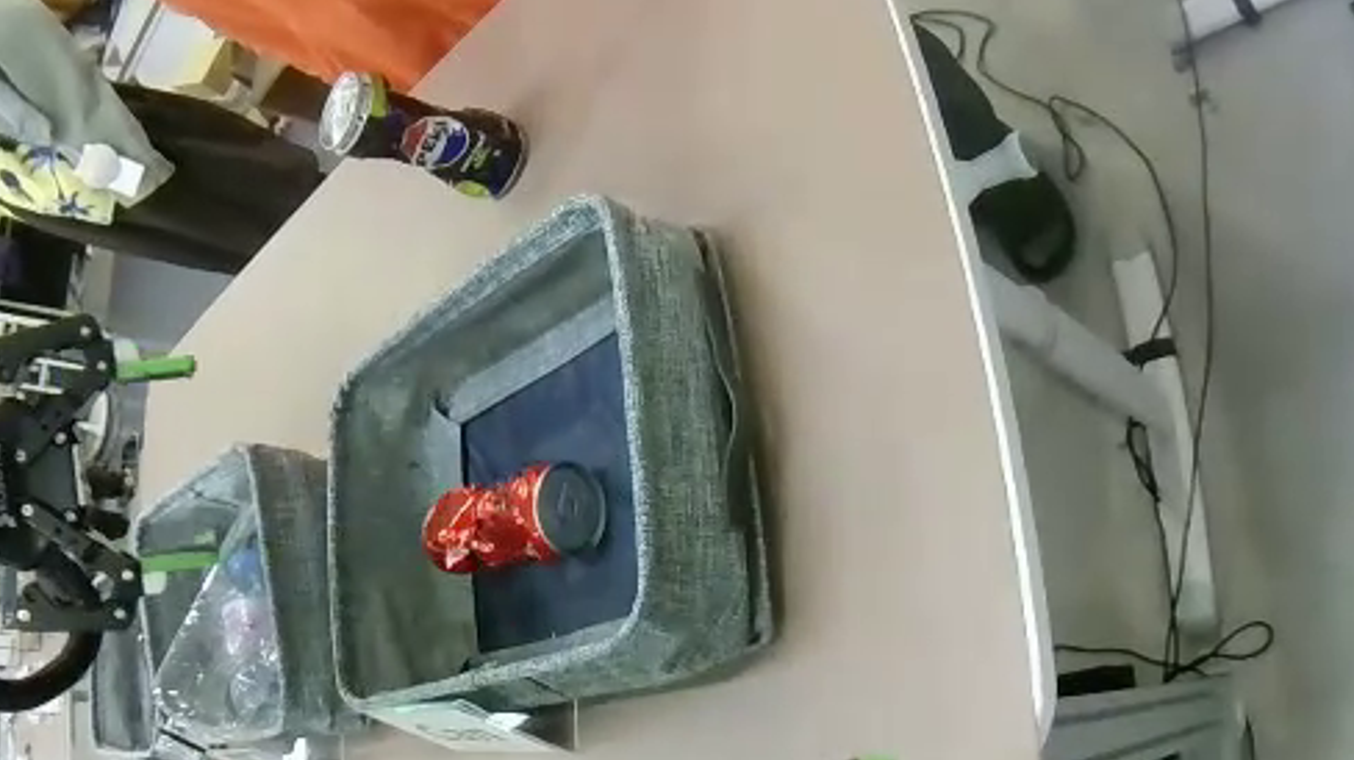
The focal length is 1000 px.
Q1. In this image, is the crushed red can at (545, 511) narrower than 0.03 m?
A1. no

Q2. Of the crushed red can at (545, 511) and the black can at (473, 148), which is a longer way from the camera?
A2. the black can

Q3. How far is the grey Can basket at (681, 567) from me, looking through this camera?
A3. 41.9 cm

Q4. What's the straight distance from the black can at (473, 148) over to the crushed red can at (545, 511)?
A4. 27.4 cm

